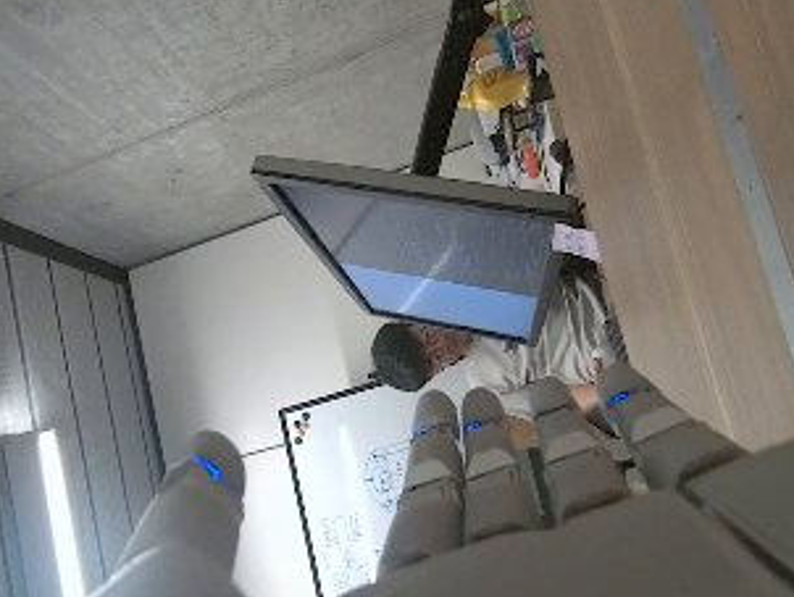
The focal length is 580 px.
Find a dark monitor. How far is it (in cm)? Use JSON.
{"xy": [435, 248], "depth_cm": 78.6}
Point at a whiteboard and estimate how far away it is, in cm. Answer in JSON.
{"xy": [345, 427], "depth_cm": 211.6}
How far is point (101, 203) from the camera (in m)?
2.096
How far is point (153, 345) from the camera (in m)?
2.652
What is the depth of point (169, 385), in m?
2.619
